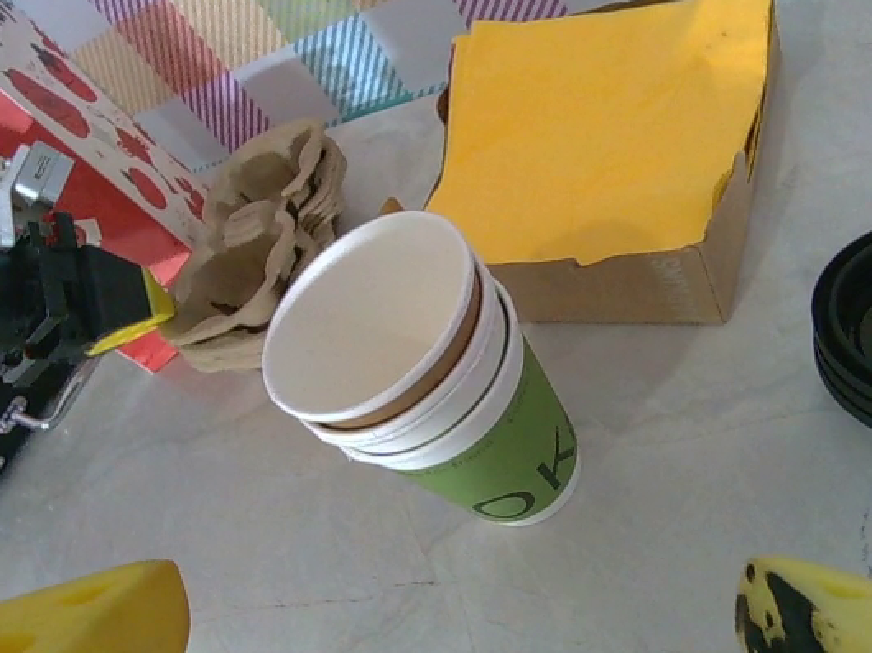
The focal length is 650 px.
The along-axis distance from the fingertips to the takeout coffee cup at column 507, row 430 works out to 136 mm.
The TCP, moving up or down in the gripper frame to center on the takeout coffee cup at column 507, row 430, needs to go 61 mm down.
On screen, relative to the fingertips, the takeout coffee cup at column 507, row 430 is higher.
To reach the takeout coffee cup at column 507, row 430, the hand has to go right.
